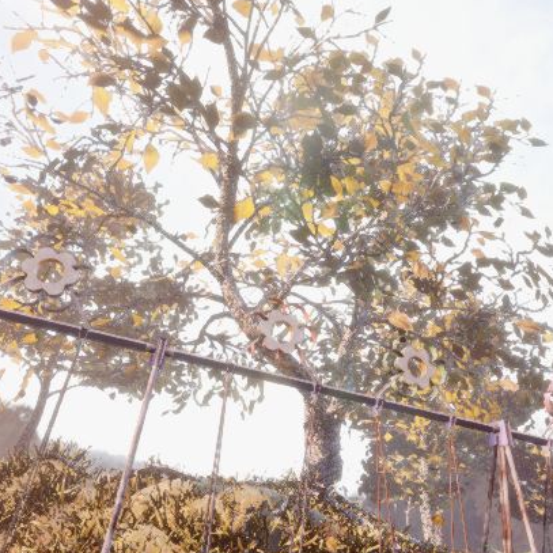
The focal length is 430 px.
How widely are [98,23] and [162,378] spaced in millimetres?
33566

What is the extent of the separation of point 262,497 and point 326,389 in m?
11.2

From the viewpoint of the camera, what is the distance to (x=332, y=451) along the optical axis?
22073 millimetres

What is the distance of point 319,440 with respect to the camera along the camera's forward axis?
22.0m

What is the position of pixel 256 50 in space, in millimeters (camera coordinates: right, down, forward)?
(-839, -9294, 18789)

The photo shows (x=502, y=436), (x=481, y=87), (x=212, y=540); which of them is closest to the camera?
(x=502, y=436)

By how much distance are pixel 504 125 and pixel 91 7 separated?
15.3 m

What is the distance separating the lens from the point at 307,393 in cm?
2036

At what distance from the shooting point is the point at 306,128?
1933 centimetres

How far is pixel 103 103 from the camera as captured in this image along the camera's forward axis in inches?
734

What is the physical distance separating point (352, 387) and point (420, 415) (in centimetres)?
1806

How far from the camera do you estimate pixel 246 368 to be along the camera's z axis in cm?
645

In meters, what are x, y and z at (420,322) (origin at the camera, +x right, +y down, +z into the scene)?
(10.84, 3.61, 32.49)

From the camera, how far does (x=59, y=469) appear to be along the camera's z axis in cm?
1900

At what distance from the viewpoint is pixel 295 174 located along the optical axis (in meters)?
16.0

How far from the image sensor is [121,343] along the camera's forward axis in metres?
6.05

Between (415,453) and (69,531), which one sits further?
(415,453)

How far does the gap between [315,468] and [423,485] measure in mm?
27657

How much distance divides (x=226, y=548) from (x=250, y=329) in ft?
29.1

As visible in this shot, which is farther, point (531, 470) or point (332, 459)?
point (531, 470)

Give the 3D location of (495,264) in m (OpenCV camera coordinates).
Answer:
(10.51, -0.50, 20.92)

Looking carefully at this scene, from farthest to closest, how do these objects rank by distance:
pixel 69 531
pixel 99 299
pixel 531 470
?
pixel 531 470, pixel 99 299, pixel 69 531

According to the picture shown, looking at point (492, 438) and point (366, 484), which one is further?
point (366, 484)
